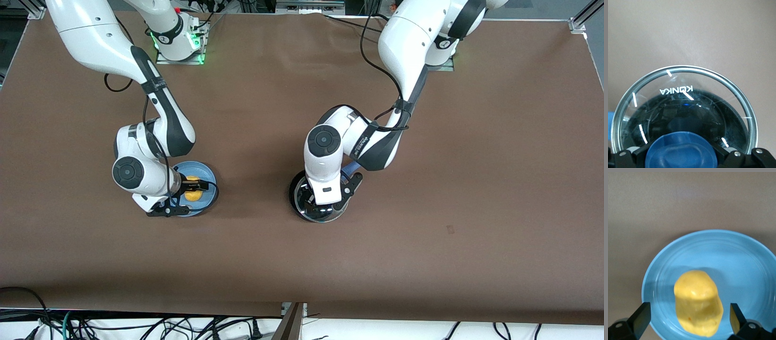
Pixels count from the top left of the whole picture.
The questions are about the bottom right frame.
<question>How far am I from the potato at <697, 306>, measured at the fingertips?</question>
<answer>Approx. 1.3 cm.</answer>
